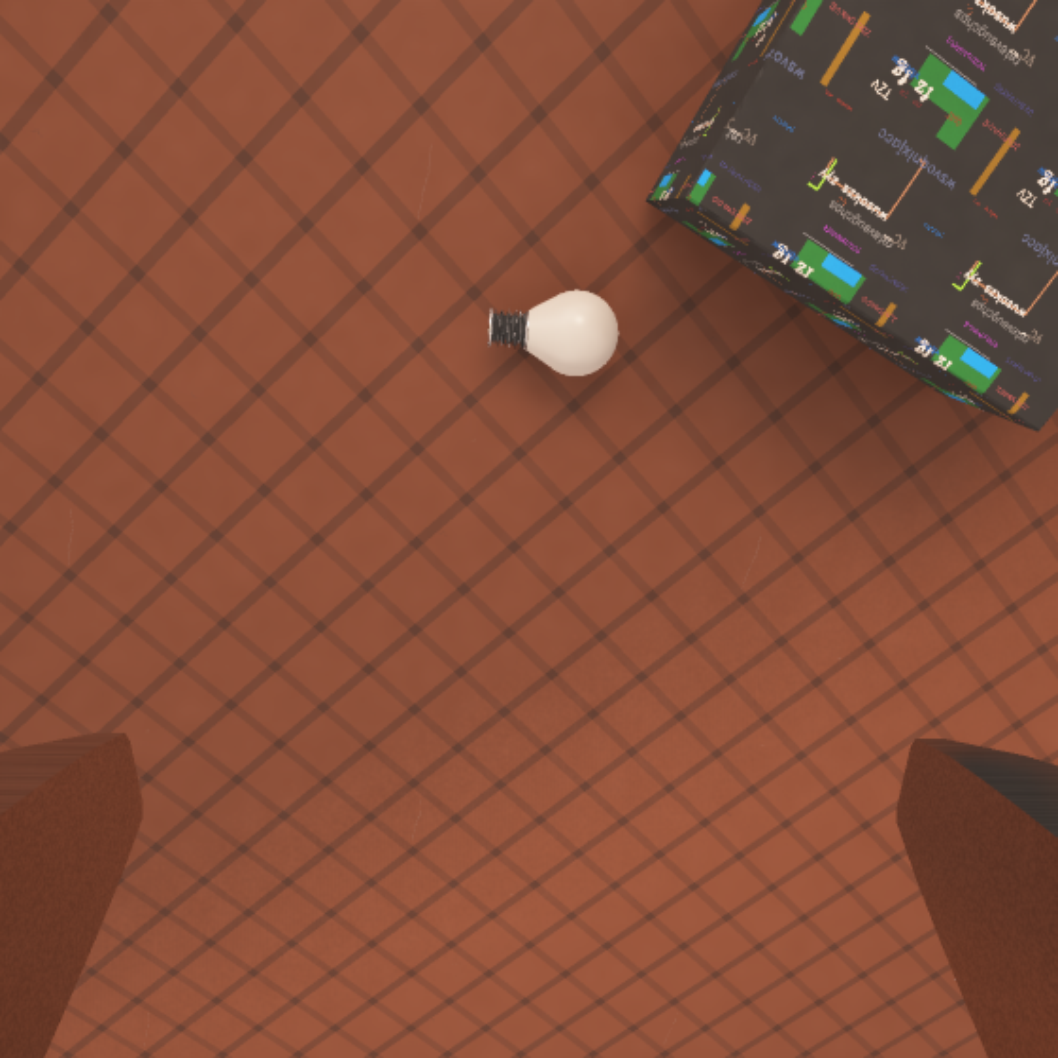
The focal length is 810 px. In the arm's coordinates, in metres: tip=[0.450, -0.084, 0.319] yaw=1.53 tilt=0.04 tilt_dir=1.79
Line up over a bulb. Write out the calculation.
Bulb: pixel (562, 331)
Where the gripper would land: (500, 398)
Gap right in the image ≈ 0.021 m
Gap up in the image ≈ 0.029 m
Image right, in the arm's axes = (cos(yaw), sin(yaw)) = (cos(1.53), sin(1.53)) = (0.041, 0.999)
Image up, in the arm's axes = (-sin(yaw), cos(yaw)) = (-0.999, 0.041)
Move = gap right × image right + gap up × image up = 0.021 × (0.041, 0.999) + 0.029 × (-0.999, 0.041) = (-0.028, 0.022) m
Target = tip + move = (0.450, -0.084) + (-0.028, 0.022) = (0.422, -0.062) m
Length of the move = √((-0.028)² + 0.022²) = 0.036 m
Lined up before moving (within 0.02 m)? 0.036 ≥ 0.02, so no
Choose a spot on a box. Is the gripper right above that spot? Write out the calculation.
Box: pixel (894, 182)
Where the gripper would land: (500, 398)
Gap right in the image ≈ 0.113 m
Gap up in the image ≈ 0.077 m
Image right, in the arm's axes = (cos(yaw), sin(yaw)) = (cos(1.53), sin(1.53)) = (0.041, 0.999)
Image up, in the arm's axes = (-sin(yaw), cos(yaw)) = (-0.999, 0.041)
Move = gap right × image right + gap up × image up = 0.113 × (0.041, 0.999) + 0.077 × (-0.999, 0.041) = (-0.072, 0.116) m
Target = tip + move = (0.450, -0.084) + (-0.072, 0.116) = (0.378, 0.032) m
Length of the move = √((-0.072)² + 0.116²) = 0.137 m
Lined up (within 0.02 m)? 0.137 ≥ 0.02, so no
